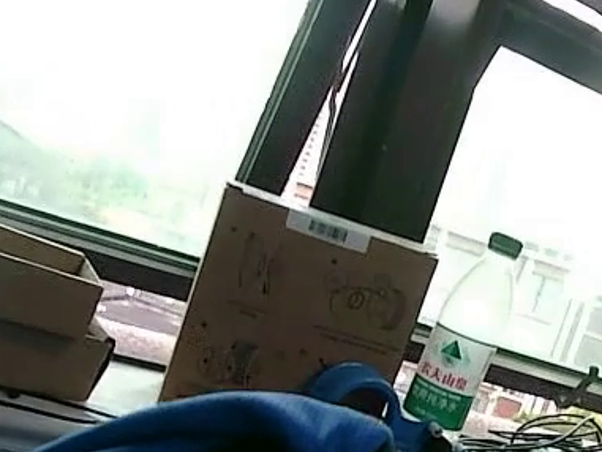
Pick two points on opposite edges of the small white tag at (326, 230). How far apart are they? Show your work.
Actual size ≈ 6.3 cm
Edge pixels: (288, 217), (367, 245)
Size in pixels = √((367 - 288)² + (245 - 217)²) = 84 px
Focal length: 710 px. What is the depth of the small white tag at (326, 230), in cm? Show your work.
Depth = focal length × actual size / size in pixels = 710 × 6.3 / 84 = 53.2 cm
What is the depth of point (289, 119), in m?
0.689
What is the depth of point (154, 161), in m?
0.756
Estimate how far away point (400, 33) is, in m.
0.615
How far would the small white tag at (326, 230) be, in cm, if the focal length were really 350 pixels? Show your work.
Depth = focal length × actual size / size in pixels = 350 × 6.3 / 84 = 26.2 cm
